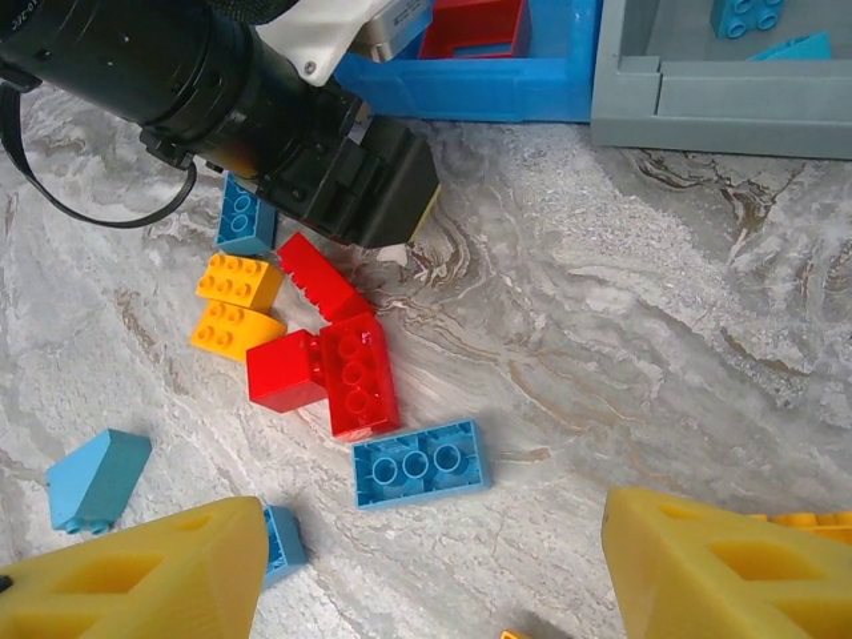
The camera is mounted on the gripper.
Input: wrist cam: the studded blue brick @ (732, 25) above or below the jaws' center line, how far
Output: 9.9 cm up.
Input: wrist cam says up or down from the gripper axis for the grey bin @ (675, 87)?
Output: Up.
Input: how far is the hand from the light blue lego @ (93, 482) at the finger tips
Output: 28.5 cm.
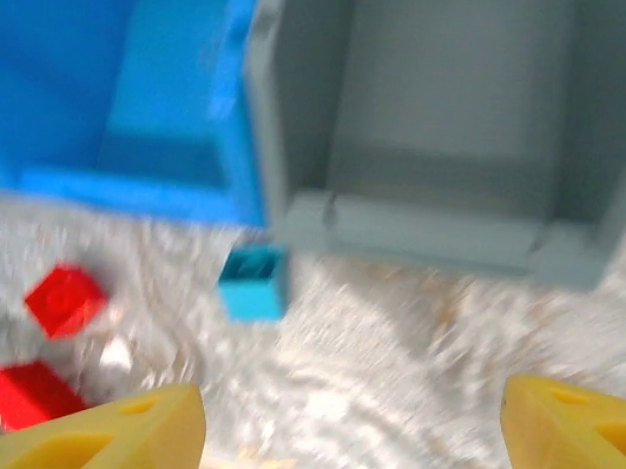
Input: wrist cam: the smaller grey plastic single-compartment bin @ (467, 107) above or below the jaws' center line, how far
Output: 2.0 cm up.
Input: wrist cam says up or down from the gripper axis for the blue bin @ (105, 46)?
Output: Up.
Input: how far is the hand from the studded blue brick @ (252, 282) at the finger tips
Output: 16.0 cm.
